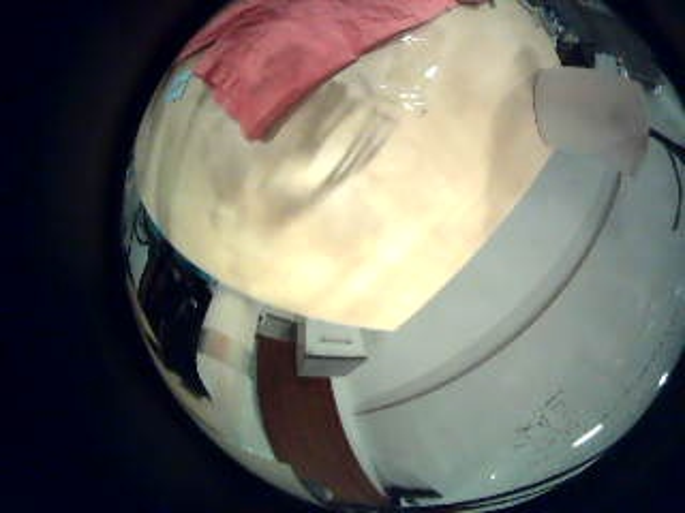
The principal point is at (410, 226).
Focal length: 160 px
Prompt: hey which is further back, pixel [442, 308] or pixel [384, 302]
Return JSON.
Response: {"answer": "pixel [442, 308]"}

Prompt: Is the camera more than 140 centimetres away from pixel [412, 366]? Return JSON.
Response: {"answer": false}

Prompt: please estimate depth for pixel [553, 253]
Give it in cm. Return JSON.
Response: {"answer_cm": 52.7}

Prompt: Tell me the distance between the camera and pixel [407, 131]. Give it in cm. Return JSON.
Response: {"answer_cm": 15.9}

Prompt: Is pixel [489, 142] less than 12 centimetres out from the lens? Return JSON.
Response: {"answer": false}

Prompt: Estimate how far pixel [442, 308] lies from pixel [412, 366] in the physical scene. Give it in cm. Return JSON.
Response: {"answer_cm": 38.3}

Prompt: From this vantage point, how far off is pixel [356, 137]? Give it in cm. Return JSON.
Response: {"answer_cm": 14.4}

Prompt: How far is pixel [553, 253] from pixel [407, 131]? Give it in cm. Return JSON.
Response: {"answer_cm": 73.8}

